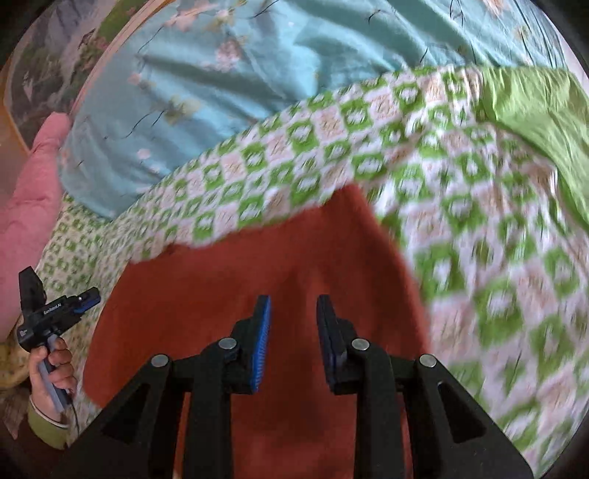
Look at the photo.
the spot at 401,269 vs the spot at 370,168, which is further away The spot at 370,168
how far away is the spot at 170,139 from the camera in this shot Around 36.0 cm
The spot at 194,224 is how far from the camera? Around 33.2 cm
Taking the spot at 481,271 as the reference, how far behind it is the spot at 133,81 in depth? Around 12.9 cm
Estimate the true distance between the spot at 481,271 and the spot at 133,81. Around 55.4 cm
